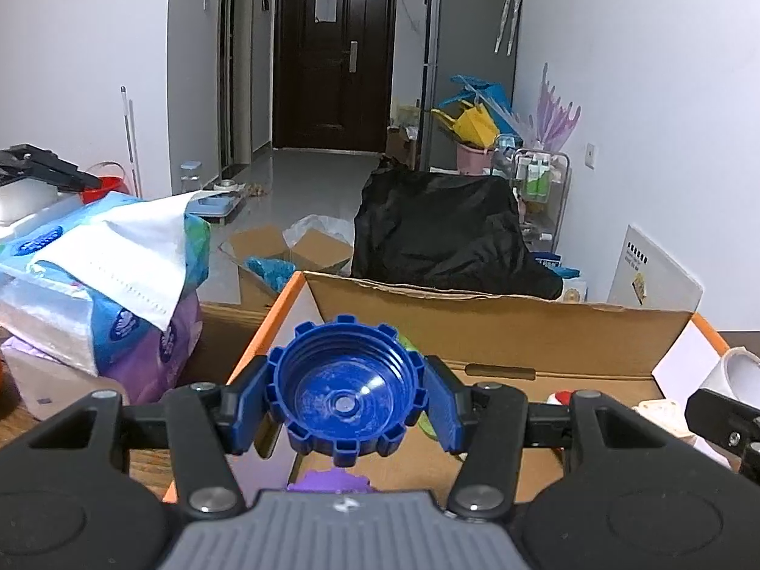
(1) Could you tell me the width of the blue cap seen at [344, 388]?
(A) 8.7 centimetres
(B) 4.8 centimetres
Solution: (B) 4.8 centimetres
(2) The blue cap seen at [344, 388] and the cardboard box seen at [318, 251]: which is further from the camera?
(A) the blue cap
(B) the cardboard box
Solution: (B) the cardboard box
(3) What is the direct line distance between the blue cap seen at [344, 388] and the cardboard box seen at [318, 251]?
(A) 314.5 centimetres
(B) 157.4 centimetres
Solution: (B) 157.4 centimetres
